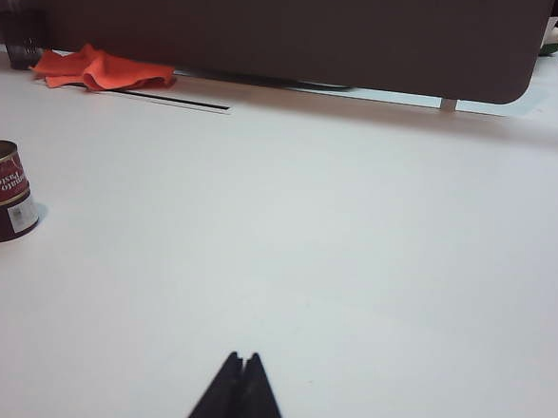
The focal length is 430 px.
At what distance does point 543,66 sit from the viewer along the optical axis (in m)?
0.91

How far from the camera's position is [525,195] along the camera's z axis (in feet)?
1.48

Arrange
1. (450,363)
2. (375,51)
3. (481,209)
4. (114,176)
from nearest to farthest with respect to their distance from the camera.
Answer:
(450,363), (481,209), (114,176), (375,51)

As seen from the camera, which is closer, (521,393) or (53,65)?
(521,393)

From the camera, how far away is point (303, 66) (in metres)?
0.71

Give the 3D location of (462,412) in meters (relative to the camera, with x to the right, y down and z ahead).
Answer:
(0.104, 0.115, 0.246)

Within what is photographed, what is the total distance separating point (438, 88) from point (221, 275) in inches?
18.95

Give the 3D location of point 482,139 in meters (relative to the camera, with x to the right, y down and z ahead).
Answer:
(0.274, -0.094, 0.578)

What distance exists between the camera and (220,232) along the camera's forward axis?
393mm

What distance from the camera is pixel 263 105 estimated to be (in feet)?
2.26

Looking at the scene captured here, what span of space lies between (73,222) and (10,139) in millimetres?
247

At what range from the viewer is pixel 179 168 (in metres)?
0.50

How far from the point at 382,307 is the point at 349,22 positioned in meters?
0.48

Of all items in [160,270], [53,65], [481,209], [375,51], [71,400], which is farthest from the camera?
[53,65]

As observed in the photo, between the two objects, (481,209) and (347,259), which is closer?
(347,259)

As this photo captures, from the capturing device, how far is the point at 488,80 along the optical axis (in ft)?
2.03

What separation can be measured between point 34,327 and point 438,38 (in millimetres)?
598

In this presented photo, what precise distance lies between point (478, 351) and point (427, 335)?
1.28 inches

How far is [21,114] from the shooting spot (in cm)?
64.0

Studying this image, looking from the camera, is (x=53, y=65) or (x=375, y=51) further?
(x=53, y=65)

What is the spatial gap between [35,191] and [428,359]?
0.41 meters

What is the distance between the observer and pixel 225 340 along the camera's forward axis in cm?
28.8

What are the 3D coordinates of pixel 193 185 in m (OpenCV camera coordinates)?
(-0.092, -0.025, 0.465)
